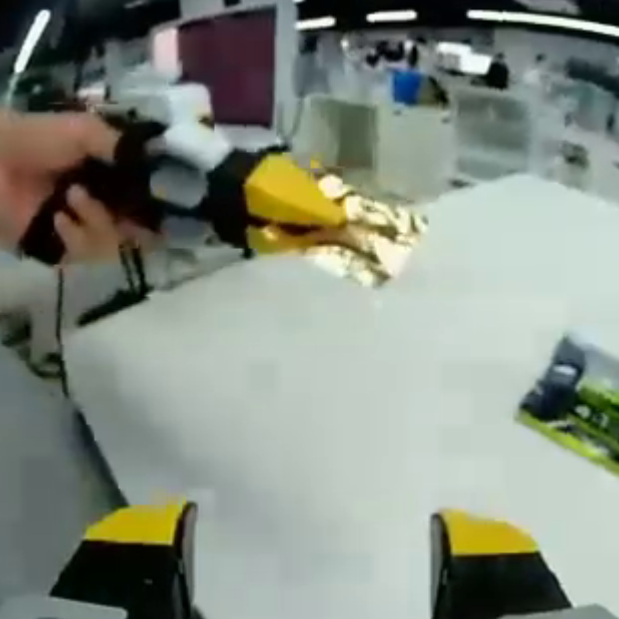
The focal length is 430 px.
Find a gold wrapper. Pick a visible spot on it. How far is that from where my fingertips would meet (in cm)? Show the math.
Where the fingertips would meet: pixel (340, 489), depth ~ 12.8 cm
Gold wrapper: pixel (369, 247), depth ~ 20.0 cm
Ahead = object depth - fingertip depth = 20.0 - 12.8 = 7.2 cm
Right of the fingertips ~ 2.0 cm
Down from the fingertips ~ -8.8 cm
Distance = sqrt(ahead**2 + right**2 + down**2) = sqrt(7.2**2 + 2.0**2 + (-8.8)**2) = 11.5 cm
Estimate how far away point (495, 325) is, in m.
0.430
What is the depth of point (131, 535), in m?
0.085
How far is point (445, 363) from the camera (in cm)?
38.2
